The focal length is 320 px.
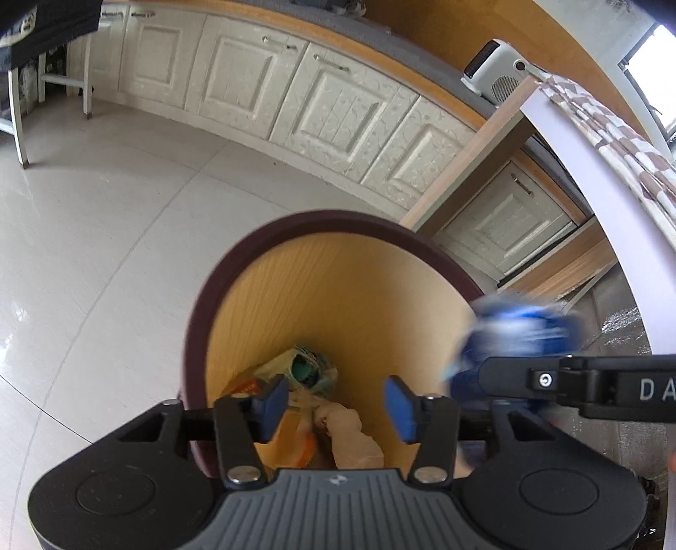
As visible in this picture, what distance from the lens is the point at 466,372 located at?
5.93 inches

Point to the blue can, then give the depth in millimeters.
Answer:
[519,334], 131 millimeters

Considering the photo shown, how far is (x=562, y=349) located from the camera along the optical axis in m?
0.118

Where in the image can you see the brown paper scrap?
(352, 435)

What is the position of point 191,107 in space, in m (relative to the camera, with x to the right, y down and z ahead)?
(-0.511, -0.704, 0.851)

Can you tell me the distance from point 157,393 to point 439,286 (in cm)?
55.8

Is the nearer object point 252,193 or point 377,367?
point 377,367

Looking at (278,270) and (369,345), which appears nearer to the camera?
(278,270)

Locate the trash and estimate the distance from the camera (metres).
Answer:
(312,372), 0.345 metres

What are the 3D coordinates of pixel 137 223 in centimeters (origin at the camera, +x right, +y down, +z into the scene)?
(-52.1, -22.4, 67.9)

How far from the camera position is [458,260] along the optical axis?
1164 millimetres

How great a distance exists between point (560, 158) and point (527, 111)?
22.8 cm

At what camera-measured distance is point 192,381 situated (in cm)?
13.4

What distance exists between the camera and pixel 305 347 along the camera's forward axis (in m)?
0.379

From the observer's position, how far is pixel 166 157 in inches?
31.93

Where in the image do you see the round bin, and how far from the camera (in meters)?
(198, 338), 0.146 meters

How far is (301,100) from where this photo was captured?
2.630ft

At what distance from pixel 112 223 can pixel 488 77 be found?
3.897 feet

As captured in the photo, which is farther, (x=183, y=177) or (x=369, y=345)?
(x=183, y=177)

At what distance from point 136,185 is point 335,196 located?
2.122 feet

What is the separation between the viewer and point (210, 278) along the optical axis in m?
0.163
